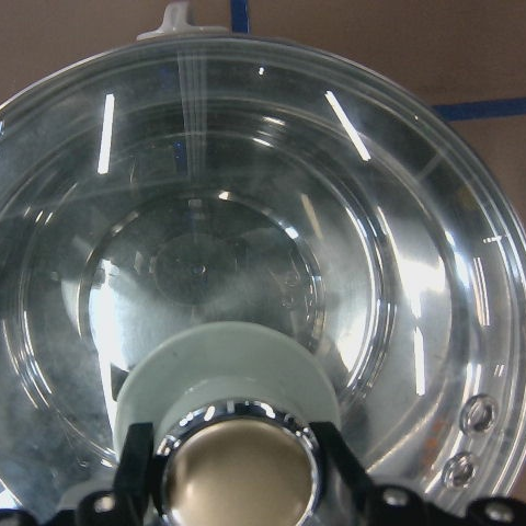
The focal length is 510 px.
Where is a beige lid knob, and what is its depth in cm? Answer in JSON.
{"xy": [236, 476], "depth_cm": 12.8}
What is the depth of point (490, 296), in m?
0.189
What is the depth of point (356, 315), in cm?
26.8
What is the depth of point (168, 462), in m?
0.131
